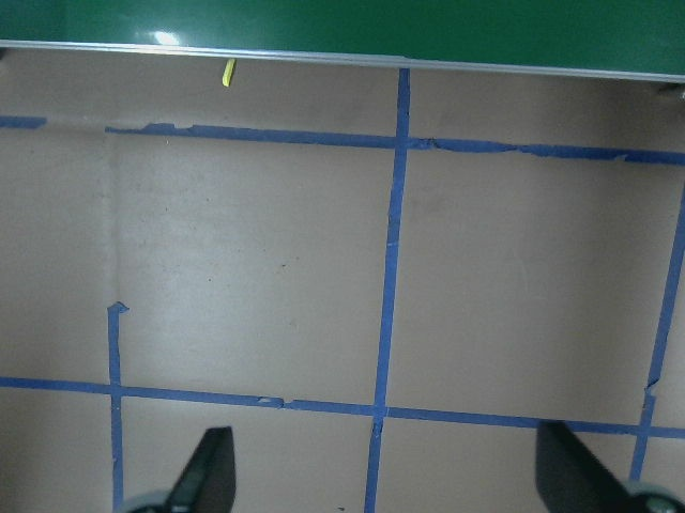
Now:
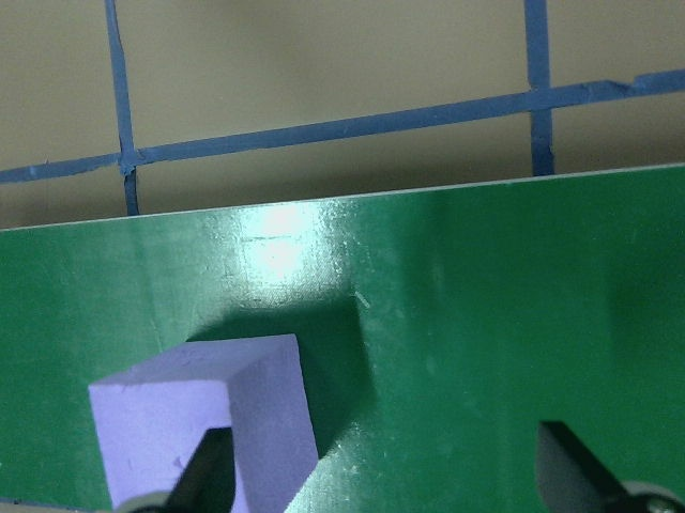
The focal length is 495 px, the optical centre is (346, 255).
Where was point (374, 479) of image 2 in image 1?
[294, 17]
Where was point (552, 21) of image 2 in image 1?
out of view
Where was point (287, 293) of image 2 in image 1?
out of view
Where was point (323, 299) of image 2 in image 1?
out of view
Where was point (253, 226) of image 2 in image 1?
out of view
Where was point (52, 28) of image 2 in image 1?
out of view
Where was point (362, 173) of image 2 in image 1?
out of view
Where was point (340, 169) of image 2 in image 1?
out of view
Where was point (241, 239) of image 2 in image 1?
out of view
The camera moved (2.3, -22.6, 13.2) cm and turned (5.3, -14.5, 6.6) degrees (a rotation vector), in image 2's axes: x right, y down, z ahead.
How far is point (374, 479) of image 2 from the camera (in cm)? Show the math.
Same point in image 1: (294, 17)
Lens distortion: small
Corrected for the turn = (294, 17) rotated by (-5.3, 14.5, -6.6) degrees = (396, 71)
Parallax in y = 71 - 479 = -408 px
Pixels from centre = 71 - 255 = -184 px
Depth = (focal length × move down - pixels from centre × move ahead) / parallax = (495 × (-22.6) - (-184) × 13.2) / (-408) = (-11187 - (-2428.8)) / (-408) = -8758.2 / (-408) = 21.5 cm
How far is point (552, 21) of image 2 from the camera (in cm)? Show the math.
Same point in image 1: out of view, so can't triangulate
Depth by eye ≈ 23.7 cm
